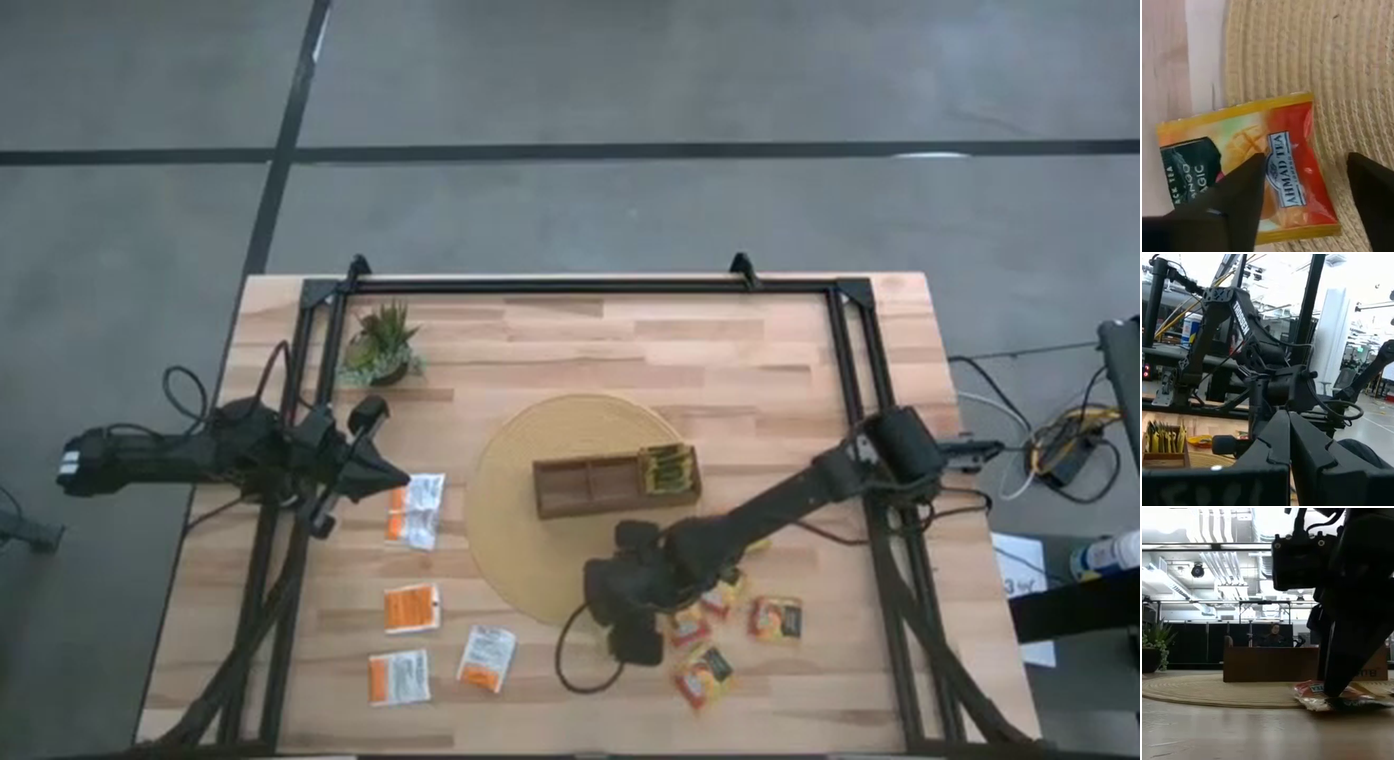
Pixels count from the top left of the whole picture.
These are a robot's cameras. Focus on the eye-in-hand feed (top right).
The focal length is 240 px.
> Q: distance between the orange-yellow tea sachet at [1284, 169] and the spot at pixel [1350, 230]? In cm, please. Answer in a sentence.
The distance of the orange-yellow tea sachet at [1284, 169] from the spot at pixel [1350, 230] is about 4.3 cm.
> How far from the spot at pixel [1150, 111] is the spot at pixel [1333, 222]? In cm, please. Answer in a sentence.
A string stretched from the spot at pixel [1333, 222] to the spot at pixel [1150, 111] would measure 9.9 cm.
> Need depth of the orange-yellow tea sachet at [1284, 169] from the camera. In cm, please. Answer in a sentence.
The orange-yellow tea sachet at [1284, 169] sits 10.2 cm from the camera.
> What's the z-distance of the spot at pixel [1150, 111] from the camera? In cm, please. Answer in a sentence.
The range from the camera to the spot at pixel [1150, 111] is 12.2 cm.
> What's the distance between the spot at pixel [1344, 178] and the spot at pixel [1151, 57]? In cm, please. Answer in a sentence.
Going straight from the spot at pixel [1344, 178] to the spot at pixel [1151, 57] covers 10.6 cm.
